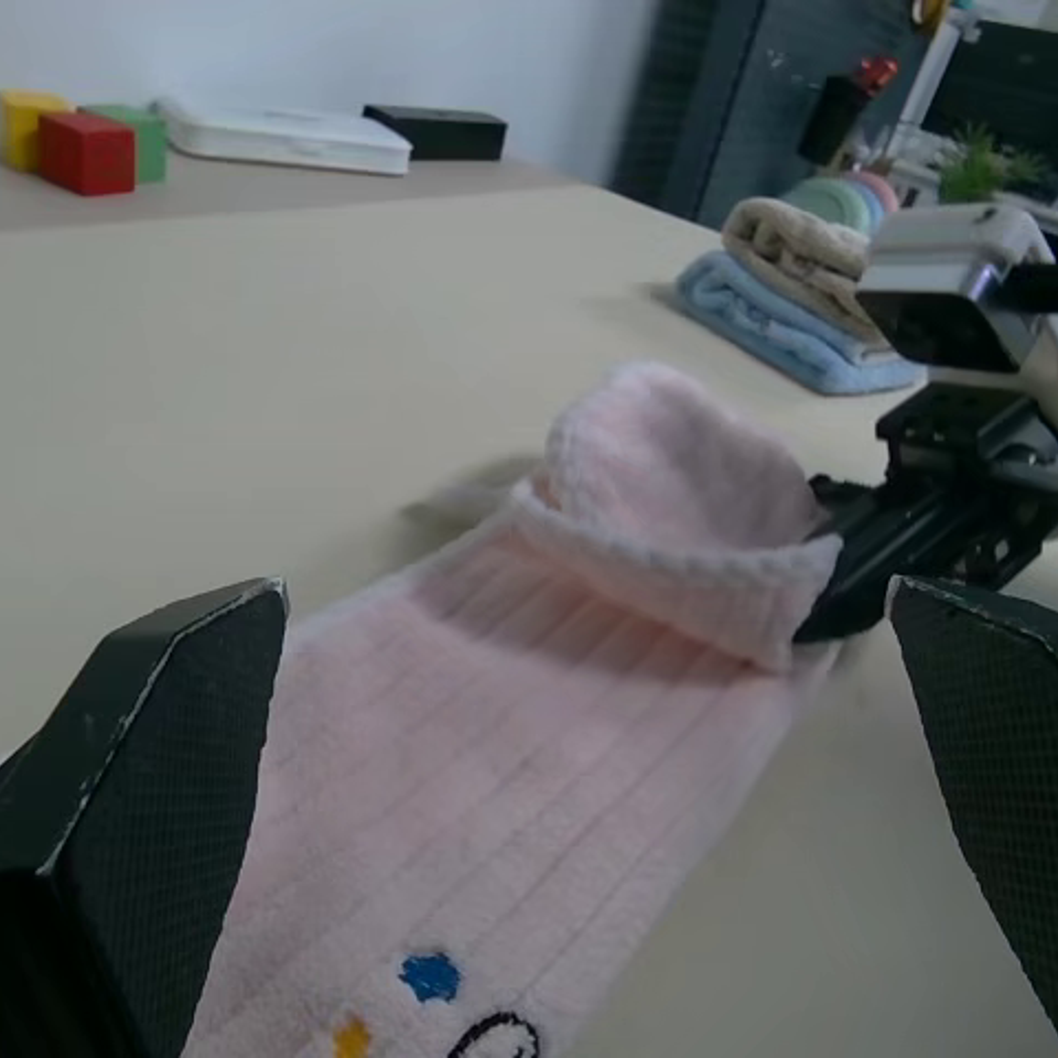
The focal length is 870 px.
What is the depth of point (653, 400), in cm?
30.9
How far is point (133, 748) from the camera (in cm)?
6.5
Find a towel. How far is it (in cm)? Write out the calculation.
Location: (521, 732)
Endpoints: (311, 625), (674, 887)
Apparent size = √((674 − 311)² + (887 − 625)²) = 448 px
Physical size ≈ 11.4 cm
Depth = focal length × physical size ÷ apparent size = 870 × 11.4 ÷ 448 = 22.1 cm
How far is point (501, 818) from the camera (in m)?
0.197
